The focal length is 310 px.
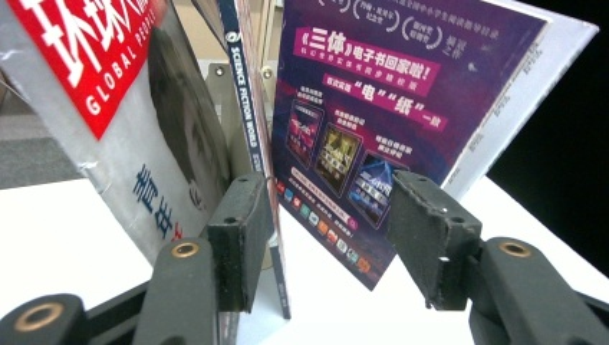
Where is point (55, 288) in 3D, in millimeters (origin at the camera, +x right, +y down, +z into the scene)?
(-208, 96, 258)

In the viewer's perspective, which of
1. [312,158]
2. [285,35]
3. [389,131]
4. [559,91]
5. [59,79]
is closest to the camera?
[59,79]

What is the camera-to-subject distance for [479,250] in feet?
0.240

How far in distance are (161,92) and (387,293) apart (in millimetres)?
277

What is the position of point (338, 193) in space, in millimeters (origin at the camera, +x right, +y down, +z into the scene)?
(34, 21, 312)

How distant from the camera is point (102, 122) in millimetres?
110

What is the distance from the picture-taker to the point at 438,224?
0.076 m

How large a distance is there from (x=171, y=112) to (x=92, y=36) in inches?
2.96

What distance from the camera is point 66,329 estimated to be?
49 mm

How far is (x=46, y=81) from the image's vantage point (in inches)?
3.47

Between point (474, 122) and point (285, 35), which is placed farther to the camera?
point (285, 35)

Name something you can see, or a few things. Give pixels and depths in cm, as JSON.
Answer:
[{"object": "purple cover", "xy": [374, 108], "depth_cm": 25.5}]

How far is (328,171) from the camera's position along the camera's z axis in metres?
0.315

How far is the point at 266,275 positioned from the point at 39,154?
1.420 meters

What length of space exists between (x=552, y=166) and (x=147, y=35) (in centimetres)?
114.9

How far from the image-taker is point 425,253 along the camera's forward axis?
0.082 metres

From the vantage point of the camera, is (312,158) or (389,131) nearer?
(389,131)

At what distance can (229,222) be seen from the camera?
7.5 cm
